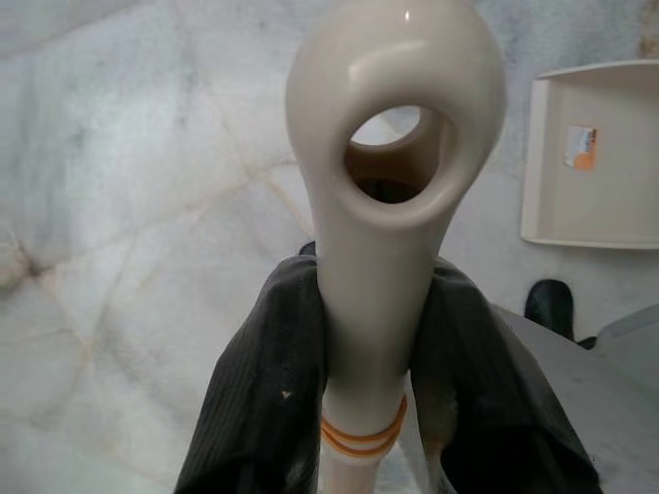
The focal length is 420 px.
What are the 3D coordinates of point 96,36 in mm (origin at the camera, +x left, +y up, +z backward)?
(357, 318, -622)

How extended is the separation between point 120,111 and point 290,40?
27.8 centimetres

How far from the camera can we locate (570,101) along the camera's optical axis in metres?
0.624

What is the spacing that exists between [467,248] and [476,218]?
0.047m

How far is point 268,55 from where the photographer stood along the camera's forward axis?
24.71 inches

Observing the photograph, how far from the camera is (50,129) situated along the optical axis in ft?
2.065

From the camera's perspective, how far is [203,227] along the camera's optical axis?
0.642m

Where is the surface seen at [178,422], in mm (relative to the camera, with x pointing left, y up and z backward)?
(245, -273, -656)

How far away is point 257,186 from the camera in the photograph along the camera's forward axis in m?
0.638

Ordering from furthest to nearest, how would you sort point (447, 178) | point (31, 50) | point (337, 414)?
point (31, 50) > point (337, 414) > point (447, 178)

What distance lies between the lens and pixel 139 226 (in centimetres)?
64.2

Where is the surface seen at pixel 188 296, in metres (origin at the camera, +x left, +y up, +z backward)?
(0.225, -0.075, -0.648)

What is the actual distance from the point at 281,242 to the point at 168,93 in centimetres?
28.2

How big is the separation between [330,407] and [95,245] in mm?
660

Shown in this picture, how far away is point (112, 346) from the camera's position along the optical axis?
0.652 m

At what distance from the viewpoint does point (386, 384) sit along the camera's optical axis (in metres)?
0.090

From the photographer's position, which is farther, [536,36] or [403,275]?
[536,36]

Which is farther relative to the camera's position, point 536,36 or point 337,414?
point 536,36

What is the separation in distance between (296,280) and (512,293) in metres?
0.629

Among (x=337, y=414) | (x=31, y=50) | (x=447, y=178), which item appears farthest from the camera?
(x=31, y=50)

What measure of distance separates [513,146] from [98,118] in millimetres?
626

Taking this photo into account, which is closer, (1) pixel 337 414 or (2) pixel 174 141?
(1) pixel 337 414

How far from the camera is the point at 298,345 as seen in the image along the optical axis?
0.066 metres
